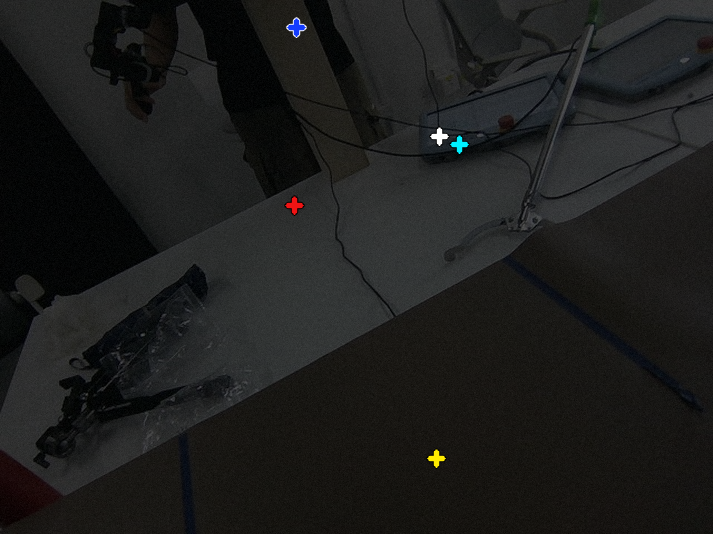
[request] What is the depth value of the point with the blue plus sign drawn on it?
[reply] About 95cm.
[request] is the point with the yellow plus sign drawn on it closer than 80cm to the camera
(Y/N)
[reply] Y.
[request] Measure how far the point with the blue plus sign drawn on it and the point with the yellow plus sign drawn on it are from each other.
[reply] About 82cm.
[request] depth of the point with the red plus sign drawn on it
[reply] About 111cm.
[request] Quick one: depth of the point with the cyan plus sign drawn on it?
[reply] About 99cm.
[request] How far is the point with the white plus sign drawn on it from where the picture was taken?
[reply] About 105cm.
